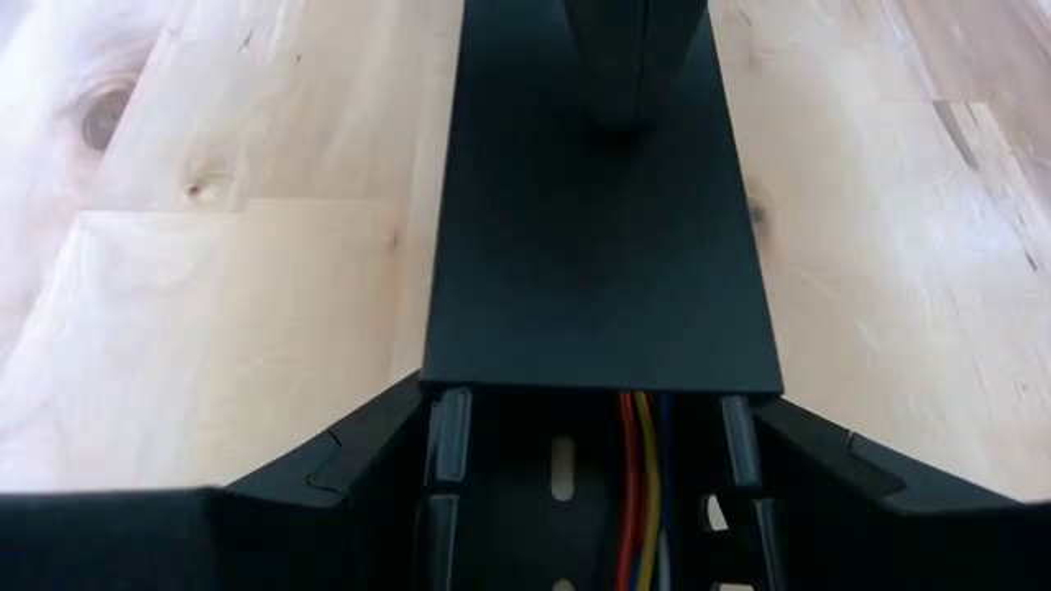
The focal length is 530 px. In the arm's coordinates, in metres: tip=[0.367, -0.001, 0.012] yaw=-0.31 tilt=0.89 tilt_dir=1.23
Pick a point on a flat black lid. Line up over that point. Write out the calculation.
Flat black lid: at (600, 247)
Going straight down, the gripper lands at: (579, 392)
Error right in the picture ≈ 0.000 m
Error up in the picture ≈ 0.010 m
Picture right, in the arm's axes = (cos(yaw), sin(yaw)) = (cos(-0.31), sin(-0.31)) = (0.952, -0.305)
Picture up, in the arm's axes = (-sin(yaw), cos(yaw)) = (0.305, 0.952)
Move = error right * picture right + error up * picture up = 0.000 * (0.952, -0.305) + 0.010 * (0.305, 0.952) = (0.003, 0.010) m
Goal = tip + move = (0.367, -0.001) + (0.003, 0.010) = (0.370, 0.009) m
Length of the move = sqrt(0.003^2 + 0.010^2) = 0.010 m
Lined up before moving (within 0.02 m)? 0.010 < 0.02, so yes
